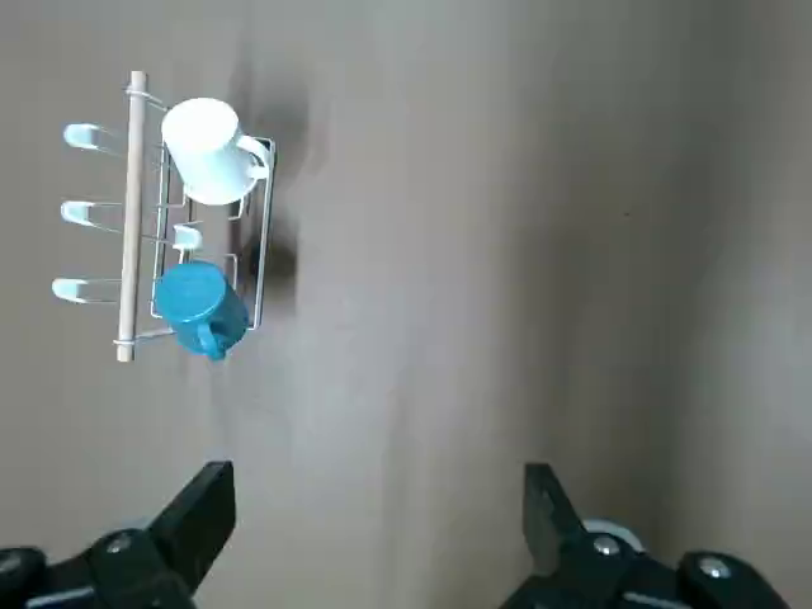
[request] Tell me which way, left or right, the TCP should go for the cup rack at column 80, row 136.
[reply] left
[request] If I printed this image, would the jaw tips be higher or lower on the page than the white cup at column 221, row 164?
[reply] lower
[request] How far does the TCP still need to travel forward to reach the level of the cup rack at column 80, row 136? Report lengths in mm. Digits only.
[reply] 289
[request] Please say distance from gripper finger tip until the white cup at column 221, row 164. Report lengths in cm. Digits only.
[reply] 37.1
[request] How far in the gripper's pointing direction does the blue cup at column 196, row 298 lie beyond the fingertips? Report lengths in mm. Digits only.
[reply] 293
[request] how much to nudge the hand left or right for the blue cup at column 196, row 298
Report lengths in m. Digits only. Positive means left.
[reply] +0.190
